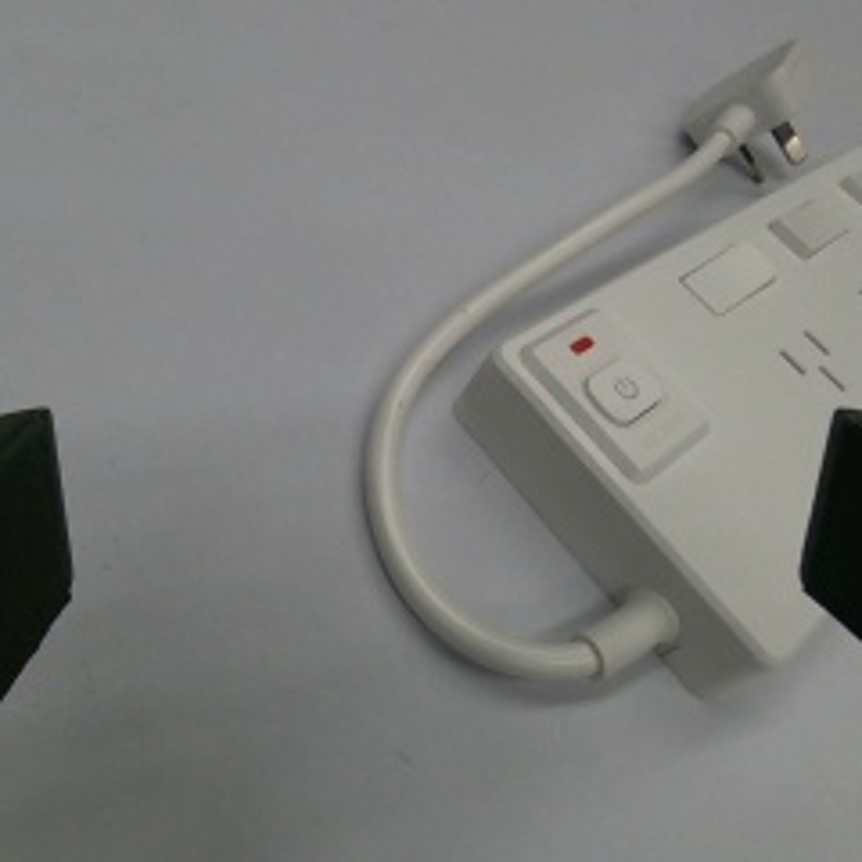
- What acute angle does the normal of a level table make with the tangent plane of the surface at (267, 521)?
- roughly 90 deg
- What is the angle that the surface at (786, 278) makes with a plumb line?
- roughly 89 deg
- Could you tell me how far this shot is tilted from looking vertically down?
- roughly 36 deg
